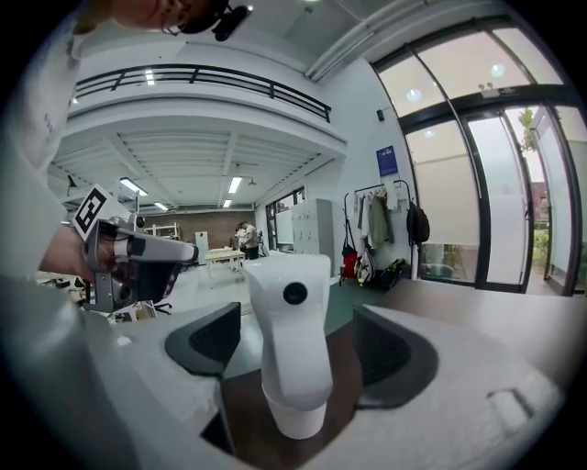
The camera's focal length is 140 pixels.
In this image, the depth of the spot at pixel (198, 229) is roughly 17 ft.
The estimated distance from the spot at pixel (198, 229) to the spot at pixel (232, 298) is 13 ft.
The picture puts the spot at pixel (183, 274) at a depth of 13 ft.
The distance from the camera to the spot at pixel (332, 120) is 8 ft.
Measured point to point, the spot at pixel (254, 159) and the spot at pixel (227, 293) are 10 ft apart.
